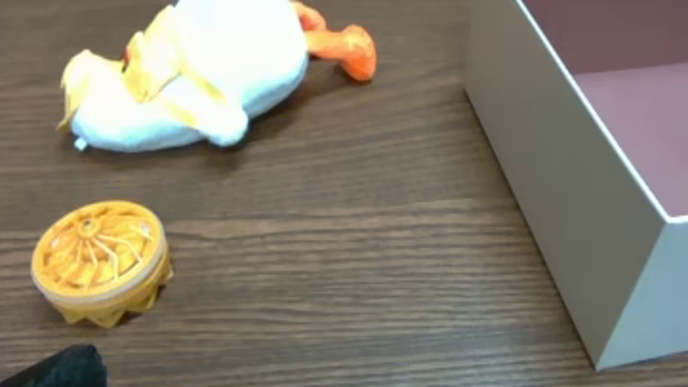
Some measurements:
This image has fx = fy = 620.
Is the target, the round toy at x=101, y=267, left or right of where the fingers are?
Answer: left
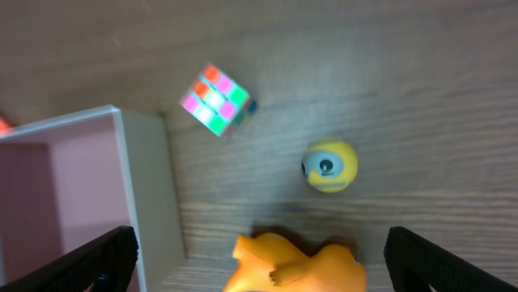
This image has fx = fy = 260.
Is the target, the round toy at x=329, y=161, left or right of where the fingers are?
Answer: right
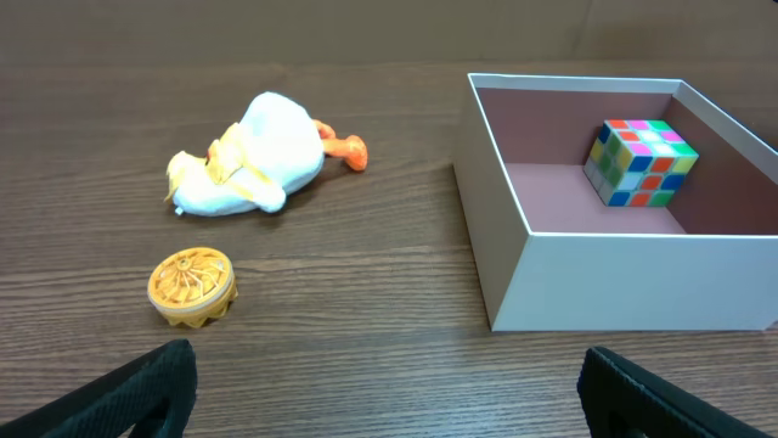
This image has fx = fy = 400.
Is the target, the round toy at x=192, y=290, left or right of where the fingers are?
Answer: left
